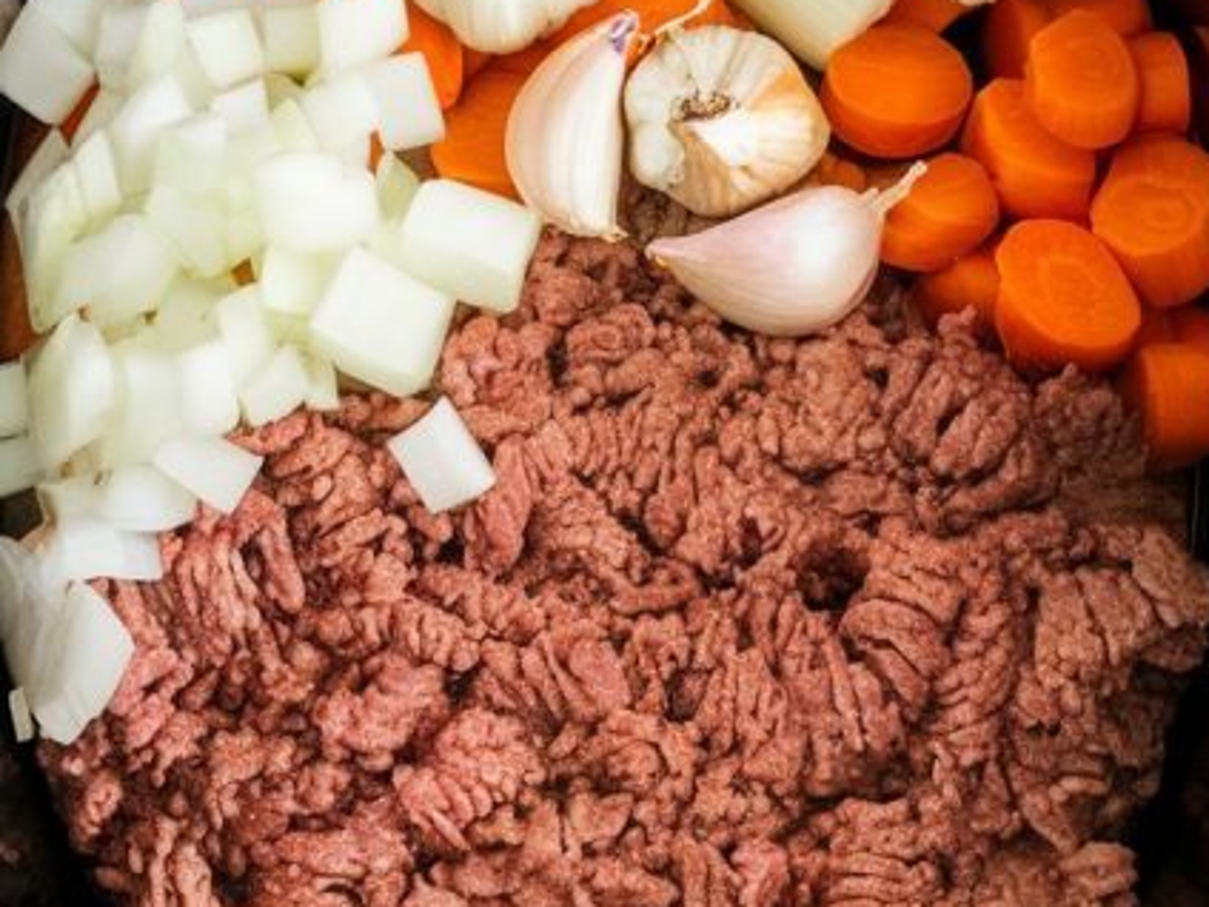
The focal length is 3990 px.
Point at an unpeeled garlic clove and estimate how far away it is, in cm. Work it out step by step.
Pixel: (788, 258)
Endpoints: (677, 283), (922, 172)
Apparent size = √((922 - 677)² + (283 - 172)²) = 269 px
Real size ≈ 4.0 cm
Depth = focal length · real size / apparent size = 3990 · 4.0 / 269 = 59.3 cm
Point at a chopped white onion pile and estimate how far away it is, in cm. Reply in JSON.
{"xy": [203, 269], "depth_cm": 60.2}
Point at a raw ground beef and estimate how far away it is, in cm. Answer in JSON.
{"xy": [648, 777], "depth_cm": 57.5}
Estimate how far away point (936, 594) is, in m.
0.578
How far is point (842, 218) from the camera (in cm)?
59.2
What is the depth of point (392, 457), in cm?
59.2
